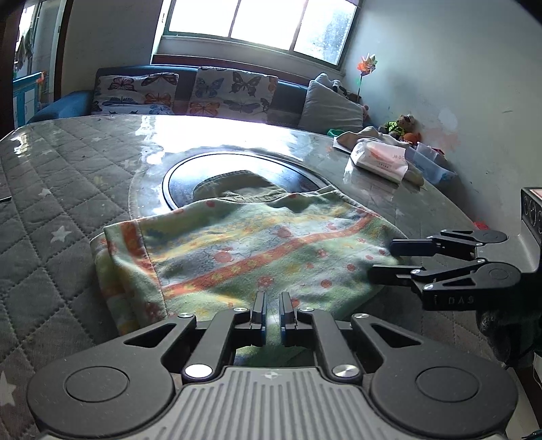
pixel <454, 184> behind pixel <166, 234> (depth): 128.4 centimeters.
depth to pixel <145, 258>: 17.1 centimeters.
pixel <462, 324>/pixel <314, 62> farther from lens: Pixel <314, 62>.
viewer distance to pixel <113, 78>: 122.1 centimeters.
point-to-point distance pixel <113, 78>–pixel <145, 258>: 184.3 centimeters.
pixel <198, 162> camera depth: 35.5 centimeters.
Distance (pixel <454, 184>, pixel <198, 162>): 186.4 centimeters.
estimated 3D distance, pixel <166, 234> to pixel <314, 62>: 300.2 centimeters.
